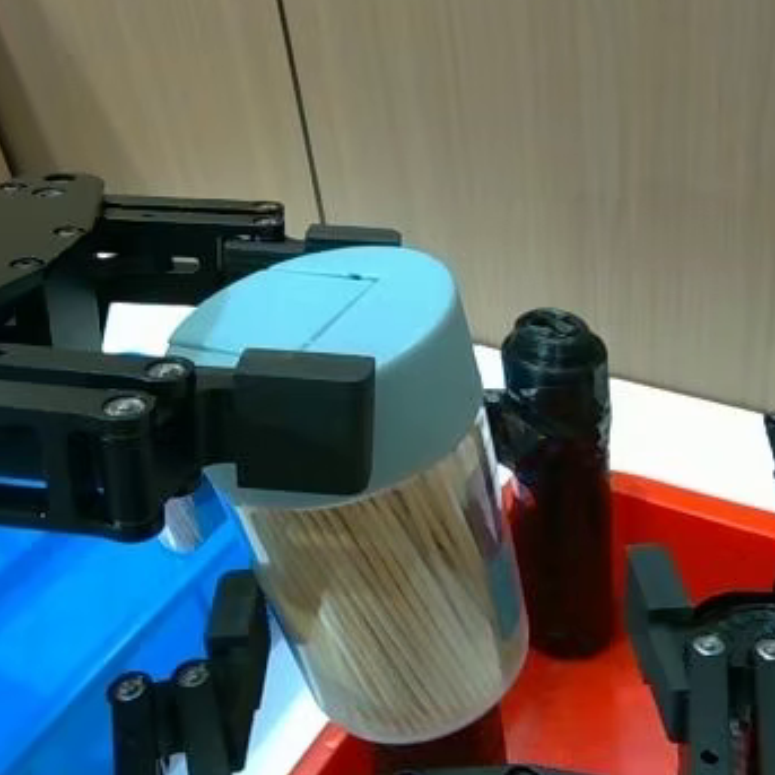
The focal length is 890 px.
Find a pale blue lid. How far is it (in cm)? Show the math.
Location: (367, 301)
Endpoints: (258, 273), (471, 421)
Size in pixels = sqrt((471 - 258)**2 + (421 - 273)**2) = 259 px
Real size ~ 4.8 cm
Depth = focal length * real size / size in pixels = 890 * 4.8 / 259 = 16.5 cm
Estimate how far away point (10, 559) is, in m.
0.484
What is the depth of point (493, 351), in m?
0.630
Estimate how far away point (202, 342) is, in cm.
14.9
